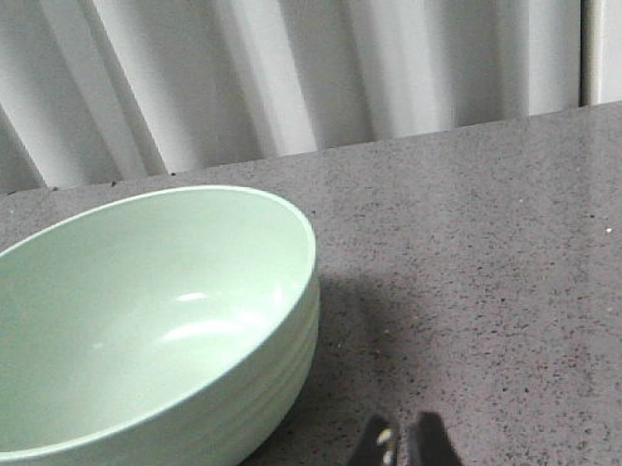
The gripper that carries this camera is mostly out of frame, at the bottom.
The gap between the jaw tips and the green bowl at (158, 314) is about 308 mm.
